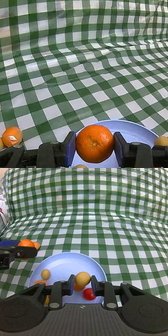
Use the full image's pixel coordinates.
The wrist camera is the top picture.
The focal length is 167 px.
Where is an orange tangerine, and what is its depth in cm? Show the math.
Pixel: (94, 144)
Edge pixels: (94, 124), (94, 163)
Apparent span = 163 − 124 = 39 px
Real span ≈ 3.2 cm
Distance = focal length × real span ÷ apparent span = 167 × 3.2 ÷ 39 = 13.7 cm
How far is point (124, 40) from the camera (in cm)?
66.3
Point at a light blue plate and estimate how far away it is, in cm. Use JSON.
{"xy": [136, 131], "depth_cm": 31.9}
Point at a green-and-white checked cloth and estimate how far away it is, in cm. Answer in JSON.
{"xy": [77, 46], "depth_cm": 56.1}
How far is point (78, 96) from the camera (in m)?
0.390
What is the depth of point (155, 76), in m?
0.508
